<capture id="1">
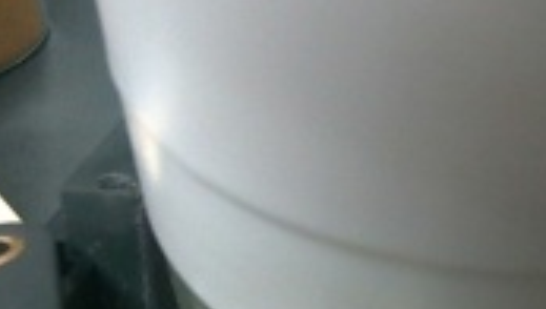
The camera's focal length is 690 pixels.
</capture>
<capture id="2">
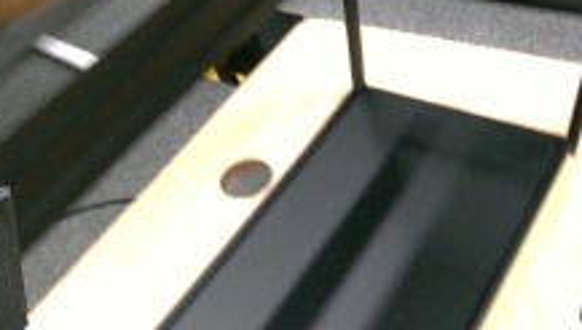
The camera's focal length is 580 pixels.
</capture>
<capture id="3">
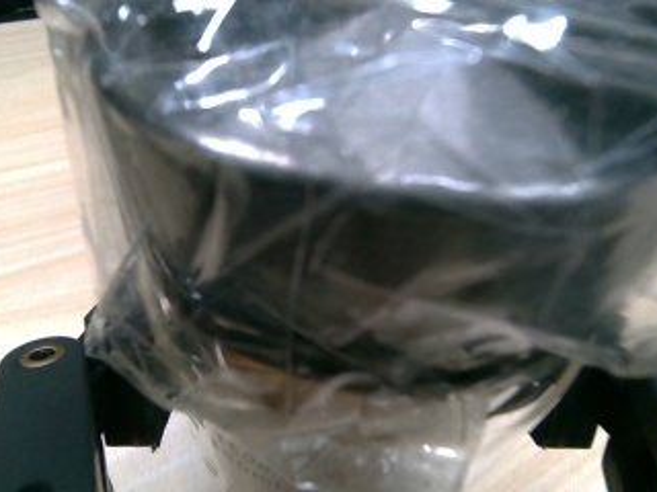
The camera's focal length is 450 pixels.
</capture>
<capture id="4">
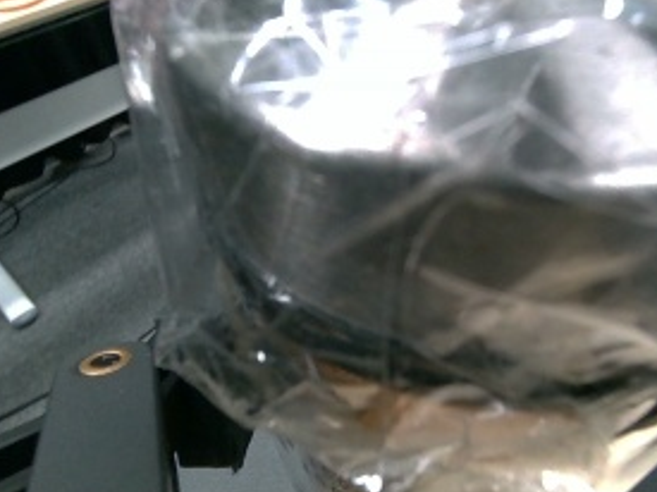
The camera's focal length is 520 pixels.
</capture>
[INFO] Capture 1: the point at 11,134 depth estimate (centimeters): 20.8
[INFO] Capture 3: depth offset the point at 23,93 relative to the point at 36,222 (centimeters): 7.6
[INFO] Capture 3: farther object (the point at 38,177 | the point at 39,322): point at 38,177
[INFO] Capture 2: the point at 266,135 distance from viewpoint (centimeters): 62.0
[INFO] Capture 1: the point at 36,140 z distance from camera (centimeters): 20.6
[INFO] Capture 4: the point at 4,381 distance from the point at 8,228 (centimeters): 68.1
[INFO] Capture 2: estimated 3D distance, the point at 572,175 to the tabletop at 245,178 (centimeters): 29.5
